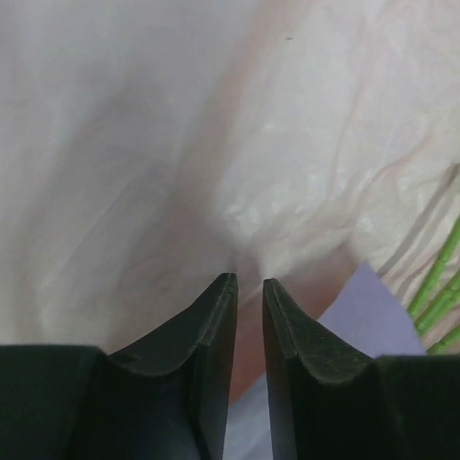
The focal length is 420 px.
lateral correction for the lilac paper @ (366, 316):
right: 5.2 cm
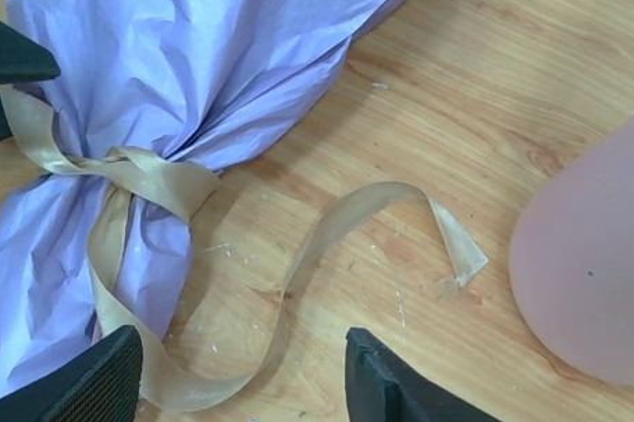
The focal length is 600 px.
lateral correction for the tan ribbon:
left: 4.1 cm
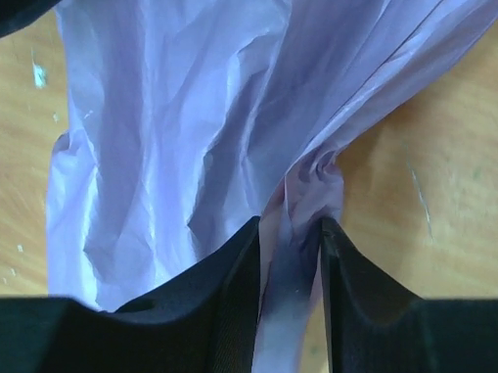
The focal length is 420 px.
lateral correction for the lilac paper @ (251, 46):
left: 1.5 cm
